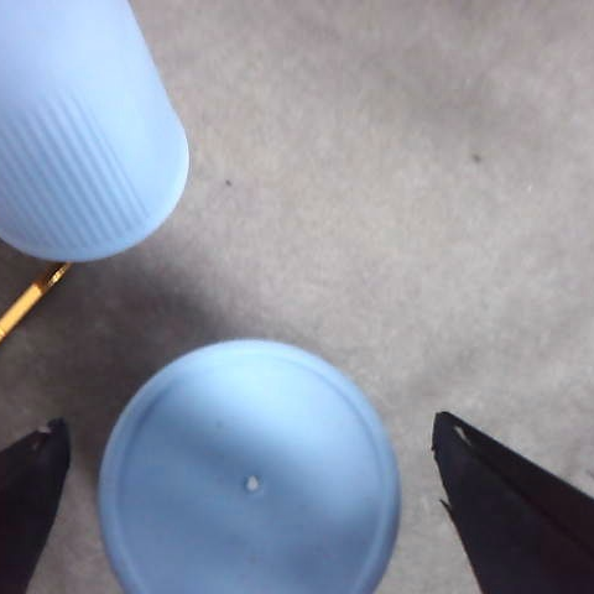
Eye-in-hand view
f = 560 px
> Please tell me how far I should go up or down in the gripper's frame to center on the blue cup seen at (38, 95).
2.7 inches up
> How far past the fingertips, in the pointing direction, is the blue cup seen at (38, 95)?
approximately 1.8 inches
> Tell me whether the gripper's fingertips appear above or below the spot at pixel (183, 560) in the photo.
above
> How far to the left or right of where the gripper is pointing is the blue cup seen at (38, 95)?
2.2 inches to the left
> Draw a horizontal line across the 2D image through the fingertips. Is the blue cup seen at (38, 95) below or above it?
above
